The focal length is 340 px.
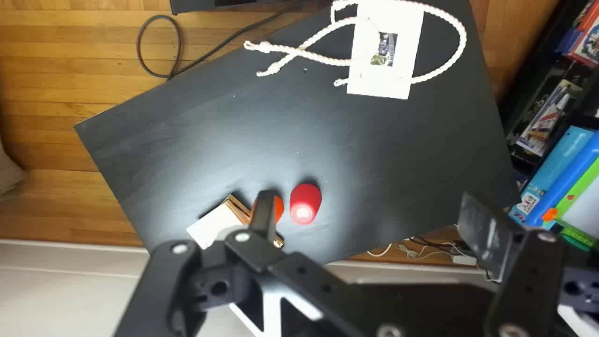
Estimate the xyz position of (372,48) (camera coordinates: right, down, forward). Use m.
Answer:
(0.144, -0.247, 0.699)

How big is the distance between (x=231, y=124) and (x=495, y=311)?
74.2 cm

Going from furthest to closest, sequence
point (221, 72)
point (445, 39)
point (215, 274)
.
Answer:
point (221, 72), point (445, 39), point (215, 274)

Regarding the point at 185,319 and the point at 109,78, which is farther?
the point at 109,78

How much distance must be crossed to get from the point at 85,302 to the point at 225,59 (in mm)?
1172

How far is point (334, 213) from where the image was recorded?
82.2 cm

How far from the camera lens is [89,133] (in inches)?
32.12

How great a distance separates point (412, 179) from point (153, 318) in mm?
756

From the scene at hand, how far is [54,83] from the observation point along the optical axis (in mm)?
1288

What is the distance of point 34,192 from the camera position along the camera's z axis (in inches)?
58.64

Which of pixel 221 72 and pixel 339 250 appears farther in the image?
pixel 339 250

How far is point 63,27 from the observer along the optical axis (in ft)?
3.962

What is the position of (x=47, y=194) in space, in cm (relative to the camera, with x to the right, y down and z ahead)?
(-110.4, 10.4, 148.9)

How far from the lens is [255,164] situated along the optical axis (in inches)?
31.58

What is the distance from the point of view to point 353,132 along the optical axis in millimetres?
759

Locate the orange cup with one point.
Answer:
(279, 209)

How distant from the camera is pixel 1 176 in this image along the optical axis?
129.8cm

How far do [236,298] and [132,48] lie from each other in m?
1.320

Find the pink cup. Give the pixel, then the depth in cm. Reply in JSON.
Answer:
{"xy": [305, 203], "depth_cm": 72.8}
